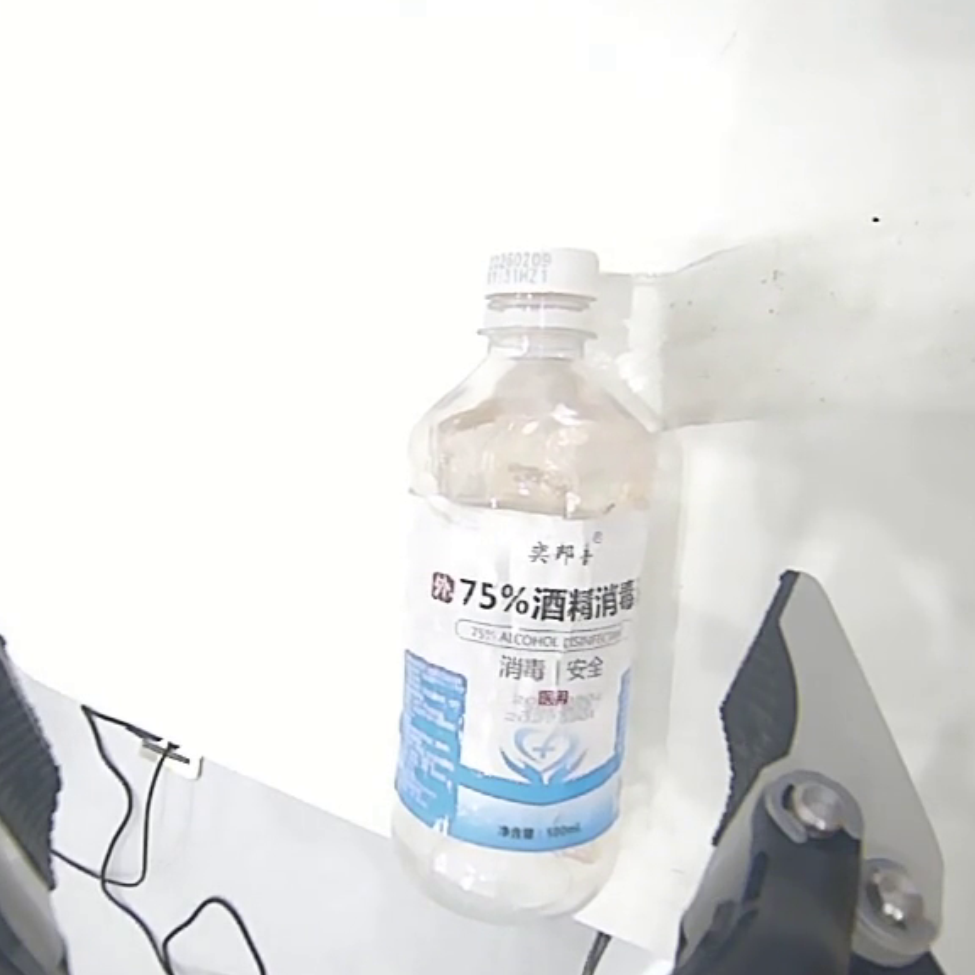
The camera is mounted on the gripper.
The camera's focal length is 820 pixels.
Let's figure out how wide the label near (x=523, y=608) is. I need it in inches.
roughly 2.3 in
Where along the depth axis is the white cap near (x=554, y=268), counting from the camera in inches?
Around 7.7 in.
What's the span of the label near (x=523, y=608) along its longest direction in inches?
It's about 3.5 in long.
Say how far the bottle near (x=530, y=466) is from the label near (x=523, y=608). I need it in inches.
approx 1.4 in
